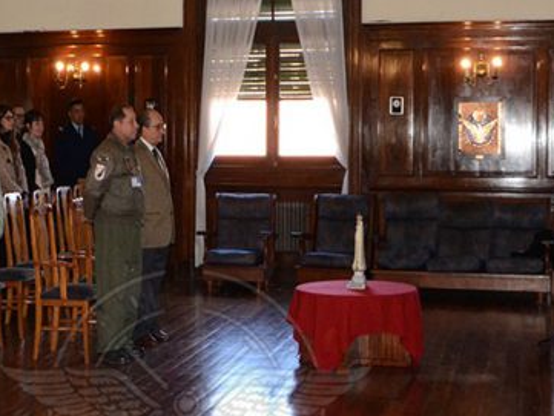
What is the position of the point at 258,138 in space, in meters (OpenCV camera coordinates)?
(-0.20, -0.74, 11.77)

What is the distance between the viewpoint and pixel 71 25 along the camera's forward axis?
39.0ft

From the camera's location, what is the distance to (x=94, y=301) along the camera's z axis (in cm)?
712

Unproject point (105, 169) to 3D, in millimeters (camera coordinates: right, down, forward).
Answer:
(-1099, -245, 6998)

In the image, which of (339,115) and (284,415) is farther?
(339,115)

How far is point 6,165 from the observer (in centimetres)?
1010

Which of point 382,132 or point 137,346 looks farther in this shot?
point 382,132

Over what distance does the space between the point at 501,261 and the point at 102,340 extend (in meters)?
4.36

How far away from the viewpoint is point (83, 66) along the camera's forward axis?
1189 centimetres

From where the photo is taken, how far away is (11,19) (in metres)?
12.0

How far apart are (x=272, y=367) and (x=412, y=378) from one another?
888mm

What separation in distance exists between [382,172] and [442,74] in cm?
115

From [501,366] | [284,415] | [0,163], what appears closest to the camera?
[284,415]

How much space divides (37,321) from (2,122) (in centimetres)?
375

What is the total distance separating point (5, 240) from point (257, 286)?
3252 millimetres

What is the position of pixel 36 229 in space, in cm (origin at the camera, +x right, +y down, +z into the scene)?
(-163, 15, 737)

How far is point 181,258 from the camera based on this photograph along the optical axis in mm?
11673

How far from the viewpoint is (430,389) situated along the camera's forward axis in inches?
263

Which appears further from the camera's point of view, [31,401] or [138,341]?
[138,341]

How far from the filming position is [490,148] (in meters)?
11.2

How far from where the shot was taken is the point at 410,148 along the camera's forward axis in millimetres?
11345

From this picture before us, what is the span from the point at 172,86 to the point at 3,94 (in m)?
2.01

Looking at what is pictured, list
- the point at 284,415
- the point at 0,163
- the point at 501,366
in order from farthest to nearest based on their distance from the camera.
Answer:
the point at 0,163, the point at 501,366, the point at 284,415
